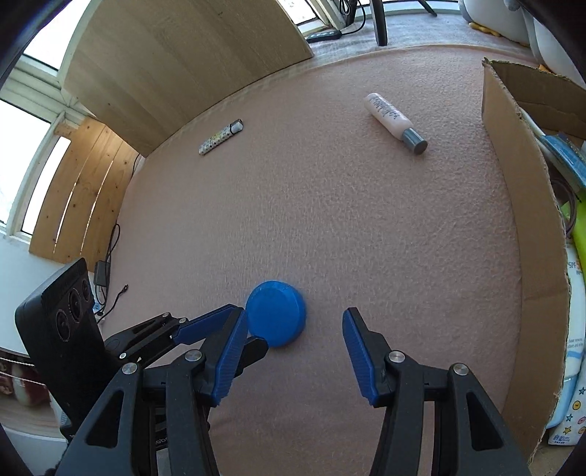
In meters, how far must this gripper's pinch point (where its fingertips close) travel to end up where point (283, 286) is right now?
0.038

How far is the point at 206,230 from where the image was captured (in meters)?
0.248

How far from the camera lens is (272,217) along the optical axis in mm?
202

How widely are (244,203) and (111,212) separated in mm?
577

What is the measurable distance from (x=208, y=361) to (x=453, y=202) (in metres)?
0.170

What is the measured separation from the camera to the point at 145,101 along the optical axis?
1.119ft

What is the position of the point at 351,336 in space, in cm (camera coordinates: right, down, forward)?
(2.6, 3.7, 9.4)

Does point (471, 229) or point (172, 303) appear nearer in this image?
point (471, 229)

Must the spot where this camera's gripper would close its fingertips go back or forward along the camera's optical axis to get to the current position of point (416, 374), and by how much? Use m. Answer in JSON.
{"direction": "back", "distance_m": 0.068}

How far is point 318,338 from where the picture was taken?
0.153 meters

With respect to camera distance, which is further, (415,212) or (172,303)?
(172,303)

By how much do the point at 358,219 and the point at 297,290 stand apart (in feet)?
0.229

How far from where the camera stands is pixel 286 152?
215 millimetres

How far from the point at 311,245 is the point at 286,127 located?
0.148 m

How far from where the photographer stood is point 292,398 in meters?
0.148

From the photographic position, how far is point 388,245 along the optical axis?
0.472ft

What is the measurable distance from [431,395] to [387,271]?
0.091 meters

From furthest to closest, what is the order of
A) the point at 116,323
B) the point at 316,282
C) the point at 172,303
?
the point at 116,323 > the point at 172,303 > the point at 316,282

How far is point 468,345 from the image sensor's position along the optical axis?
0.328 feet

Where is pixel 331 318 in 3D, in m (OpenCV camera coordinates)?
(0.026, 0.045, 0.152)

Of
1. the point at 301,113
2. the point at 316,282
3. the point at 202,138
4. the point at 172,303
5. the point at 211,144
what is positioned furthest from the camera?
the point at 202,138

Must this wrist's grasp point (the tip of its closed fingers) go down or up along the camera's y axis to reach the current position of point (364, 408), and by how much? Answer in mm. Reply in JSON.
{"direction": "down", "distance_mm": 68}

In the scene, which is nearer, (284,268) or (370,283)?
(370,283)

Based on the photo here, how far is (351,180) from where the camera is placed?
0.171 m

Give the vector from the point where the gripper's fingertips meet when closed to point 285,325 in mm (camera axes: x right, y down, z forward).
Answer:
(-8, 15, 28)

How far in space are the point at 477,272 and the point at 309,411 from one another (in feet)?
0.498

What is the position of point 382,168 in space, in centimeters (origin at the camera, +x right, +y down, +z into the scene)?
(6.9, -6.7, 15.9)
